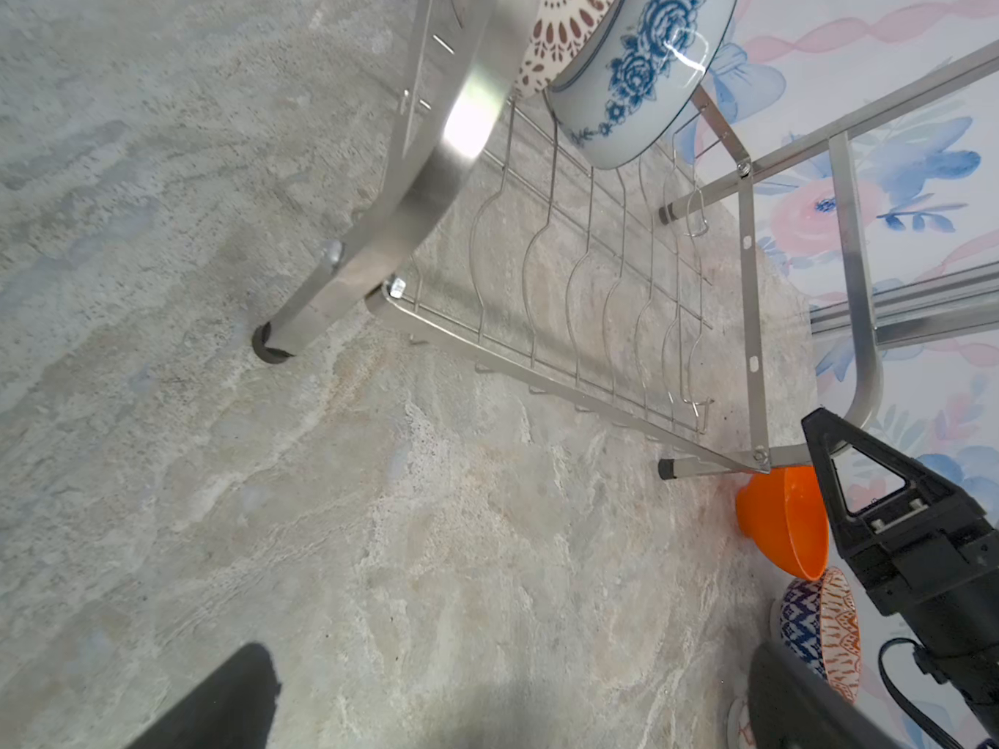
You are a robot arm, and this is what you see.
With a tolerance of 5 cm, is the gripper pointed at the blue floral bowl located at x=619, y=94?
no

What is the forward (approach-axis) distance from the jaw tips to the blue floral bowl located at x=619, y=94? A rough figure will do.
8 in

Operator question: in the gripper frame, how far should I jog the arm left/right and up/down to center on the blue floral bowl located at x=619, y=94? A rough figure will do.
2 in right, 4 in up

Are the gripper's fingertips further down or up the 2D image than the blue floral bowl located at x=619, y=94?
down

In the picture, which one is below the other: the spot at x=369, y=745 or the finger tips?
the spot at x=369, y=745

